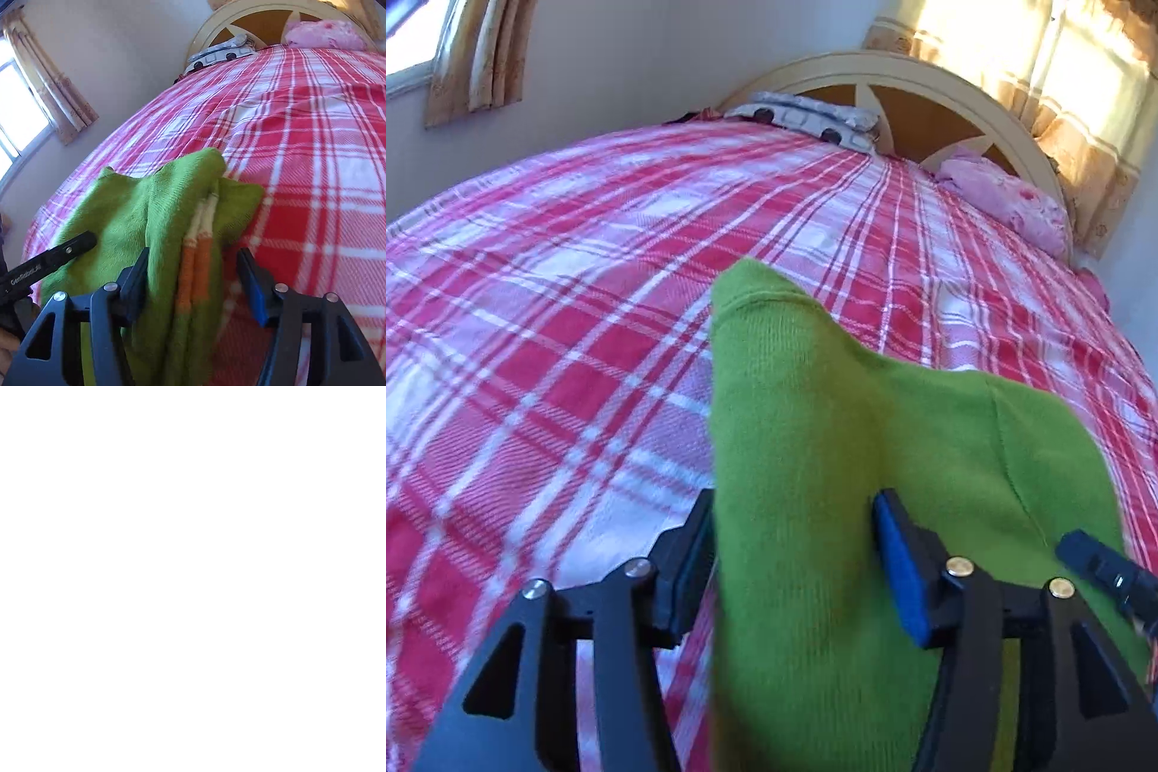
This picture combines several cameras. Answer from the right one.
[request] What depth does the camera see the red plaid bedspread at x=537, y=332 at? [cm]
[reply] roughly 18.1 centimeters
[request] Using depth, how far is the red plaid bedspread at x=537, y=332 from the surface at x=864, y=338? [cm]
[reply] roughly 21.6 centimeters
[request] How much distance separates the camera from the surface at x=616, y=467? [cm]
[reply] roughly 14.1 centimeters
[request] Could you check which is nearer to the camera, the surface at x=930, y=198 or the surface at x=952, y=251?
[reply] the surface at x=952, y=251
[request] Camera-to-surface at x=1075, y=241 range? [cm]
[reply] roughly 124.6 centimeters
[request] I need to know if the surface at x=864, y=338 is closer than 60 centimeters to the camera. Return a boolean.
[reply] true
